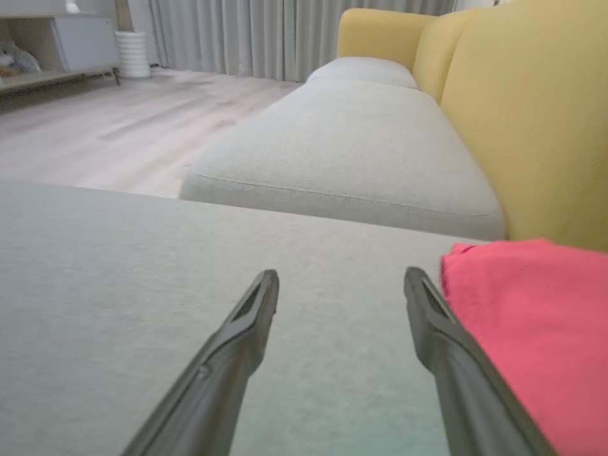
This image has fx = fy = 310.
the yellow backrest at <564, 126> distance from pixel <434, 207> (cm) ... 21.1
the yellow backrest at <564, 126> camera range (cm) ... 40.9
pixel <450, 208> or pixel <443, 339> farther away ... pixel <450, 208>
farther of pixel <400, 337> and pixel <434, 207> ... pixel <434, 207>
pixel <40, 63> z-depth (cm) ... 224.6
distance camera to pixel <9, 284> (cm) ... 22.6
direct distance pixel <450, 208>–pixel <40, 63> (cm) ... 286.1
